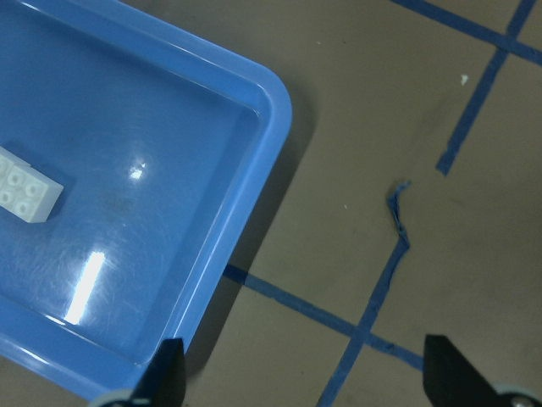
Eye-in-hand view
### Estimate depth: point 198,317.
27.2 centimetres.

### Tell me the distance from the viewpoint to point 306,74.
29.4 centimetres.

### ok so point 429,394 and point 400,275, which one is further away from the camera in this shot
Point 400,275.

